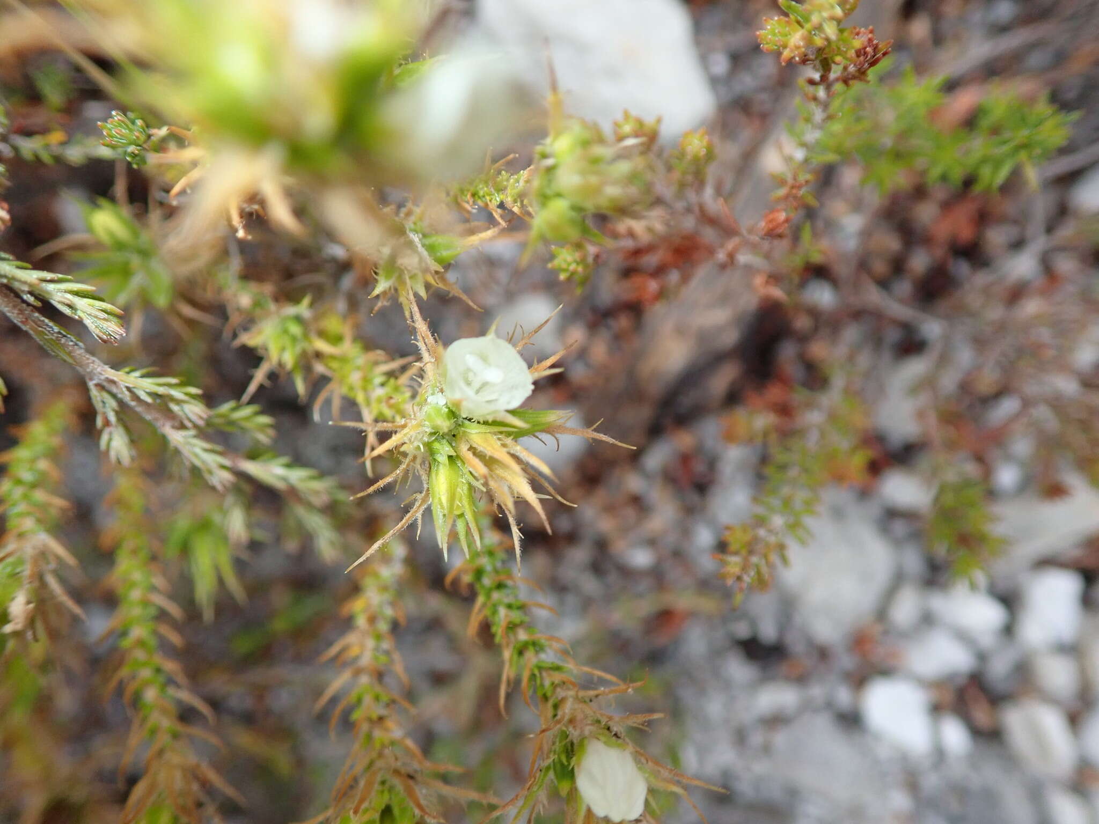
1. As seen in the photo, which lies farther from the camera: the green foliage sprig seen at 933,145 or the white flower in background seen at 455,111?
The green foliage sprig
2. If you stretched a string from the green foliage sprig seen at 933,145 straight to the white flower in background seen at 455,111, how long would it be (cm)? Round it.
9cm
